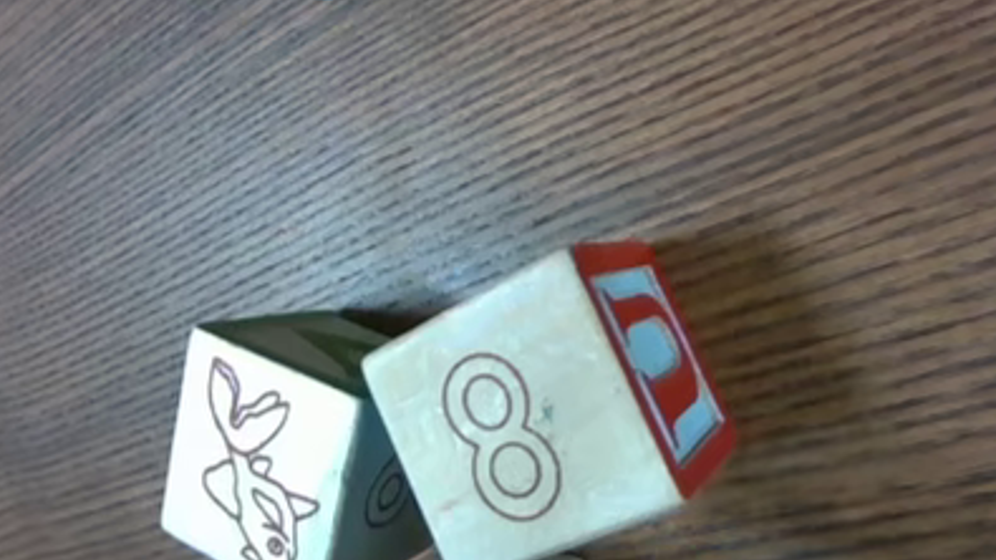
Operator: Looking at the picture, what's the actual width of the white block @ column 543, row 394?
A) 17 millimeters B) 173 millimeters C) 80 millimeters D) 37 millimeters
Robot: D
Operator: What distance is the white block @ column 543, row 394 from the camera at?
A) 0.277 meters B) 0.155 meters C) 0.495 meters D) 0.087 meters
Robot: D
